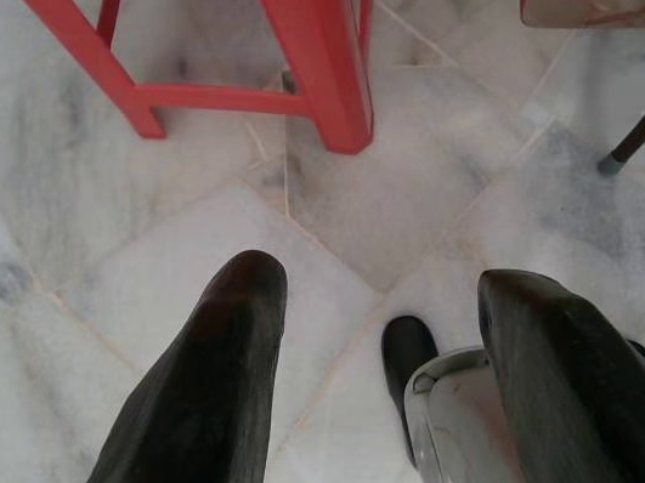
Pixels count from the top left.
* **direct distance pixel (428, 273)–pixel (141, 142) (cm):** 44.0
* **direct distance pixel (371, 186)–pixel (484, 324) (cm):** 57.4
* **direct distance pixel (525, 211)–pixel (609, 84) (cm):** 21.3
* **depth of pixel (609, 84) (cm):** 65.2
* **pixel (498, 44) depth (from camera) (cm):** 67.7
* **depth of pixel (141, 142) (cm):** 71.4
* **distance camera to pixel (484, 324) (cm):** 10.2
